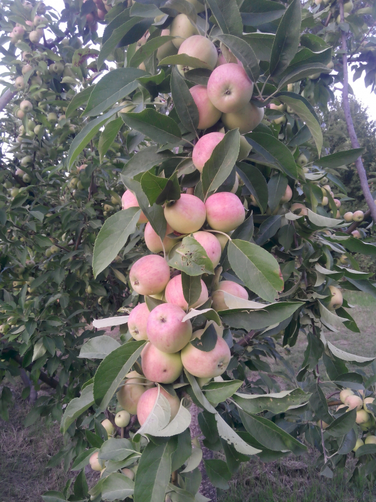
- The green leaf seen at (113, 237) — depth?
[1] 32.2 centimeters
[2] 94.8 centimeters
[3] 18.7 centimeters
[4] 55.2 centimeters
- [4]
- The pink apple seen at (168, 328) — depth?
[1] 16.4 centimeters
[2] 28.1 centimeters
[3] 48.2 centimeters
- [3]
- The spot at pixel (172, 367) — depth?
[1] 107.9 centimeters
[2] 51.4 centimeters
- [2]
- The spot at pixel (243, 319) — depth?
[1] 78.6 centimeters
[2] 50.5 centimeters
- [2]
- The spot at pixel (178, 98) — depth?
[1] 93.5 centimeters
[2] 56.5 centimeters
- [2]
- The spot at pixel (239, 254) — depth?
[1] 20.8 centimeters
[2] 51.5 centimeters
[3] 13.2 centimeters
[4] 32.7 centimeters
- [2]
